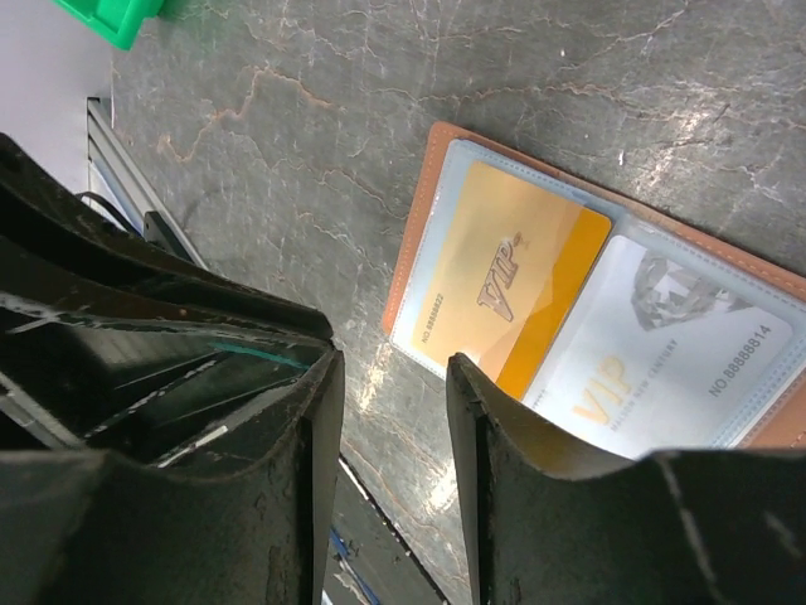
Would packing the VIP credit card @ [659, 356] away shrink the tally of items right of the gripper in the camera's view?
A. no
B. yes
B
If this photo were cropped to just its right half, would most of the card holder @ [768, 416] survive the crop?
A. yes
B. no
A
